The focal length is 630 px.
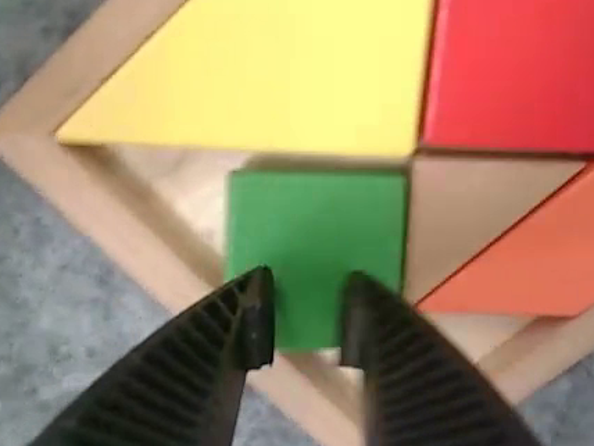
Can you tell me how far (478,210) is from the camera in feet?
0.428

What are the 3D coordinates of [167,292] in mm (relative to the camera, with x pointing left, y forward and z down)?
(28, 139, 15)

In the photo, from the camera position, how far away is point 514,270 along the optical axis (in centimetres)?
13.5

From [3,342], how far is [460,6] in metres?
0.126

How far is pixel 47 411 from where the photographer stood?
15.9 cm

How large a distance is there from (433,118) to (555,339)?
58 mm

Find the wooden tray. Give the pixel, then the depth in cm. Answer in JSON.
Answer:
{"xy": [103, 216], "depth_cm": 13.2}

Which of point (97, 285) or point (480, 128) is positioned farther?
point (97, 285)

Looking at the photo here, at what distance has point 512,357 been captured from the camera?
0.143 m

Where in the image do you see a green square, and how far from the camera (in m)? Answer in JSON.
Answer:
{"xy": [317, 234], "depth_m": 0.131}

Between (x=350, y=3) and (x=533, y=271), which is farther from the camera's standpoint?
(x=533, y=271)

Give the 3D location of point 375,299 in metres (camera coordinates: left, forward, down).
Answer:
(-0.014, 0.117, 0.014)

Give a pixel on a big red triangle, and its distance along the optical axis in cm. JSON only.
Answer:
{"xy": [547, 11], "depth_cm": 11.4}

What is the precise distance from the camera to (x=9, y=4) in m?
0.122

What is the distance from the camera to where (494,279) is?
0.136 meters

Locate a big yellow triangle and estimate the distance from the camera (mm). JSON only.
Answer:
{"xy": [299, 11], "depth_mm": 114}

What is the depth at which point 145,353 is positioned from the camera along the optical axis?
0.328 ft

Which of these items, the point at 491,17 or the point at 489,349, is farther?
the point at 489,349

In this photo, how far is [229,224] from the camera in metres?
0.132

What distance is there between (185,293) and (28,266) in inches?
1.45

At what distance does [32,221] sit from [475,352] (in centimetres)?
10.5
